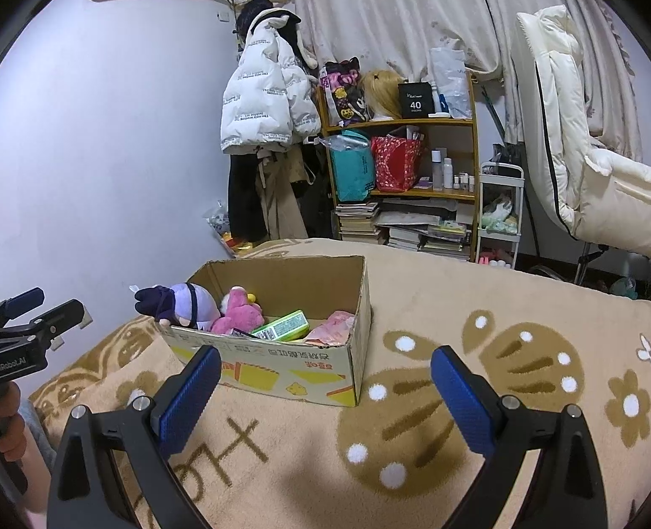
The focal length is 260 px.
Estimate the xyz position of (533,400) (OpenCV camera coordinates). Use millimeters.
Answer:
(237, 153, 194)

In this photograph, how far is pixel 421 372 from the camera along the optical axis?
0.279 metres

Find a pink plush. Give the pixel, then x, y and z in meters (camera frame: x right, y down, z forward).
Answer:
(241, 311), at (-0.110, 0.060, 0.322)

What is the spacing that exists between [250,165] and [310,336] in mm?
1090

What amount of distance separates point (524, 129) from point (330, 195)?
101.4 cm

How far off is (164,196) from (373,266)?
111.9cm

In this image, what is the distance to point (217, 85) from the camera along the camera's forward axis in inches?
45.72

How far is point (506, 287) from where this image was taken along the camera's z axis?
0.392m

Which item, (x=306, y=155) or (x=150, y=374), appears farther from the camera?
(x=306, y=155)

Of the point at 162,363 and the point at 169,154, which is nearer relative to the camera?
the point at 162,363

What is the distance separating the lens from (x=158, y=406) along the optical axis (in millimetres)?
60

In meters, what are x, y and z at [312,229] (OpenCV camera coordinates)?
(-0.068, -0.190, 1.394)

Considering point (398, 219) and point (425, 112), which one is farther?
point (398, 219)

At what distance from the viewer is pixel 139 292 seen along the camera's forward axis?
246mm

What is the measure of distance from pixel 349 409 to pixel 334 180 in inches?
44.05

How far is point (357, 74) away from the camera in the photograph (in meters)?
0.965

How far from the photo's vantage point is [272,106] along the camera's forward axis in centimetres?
88.3

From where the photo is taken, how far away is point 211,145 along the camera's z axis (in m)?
1.230
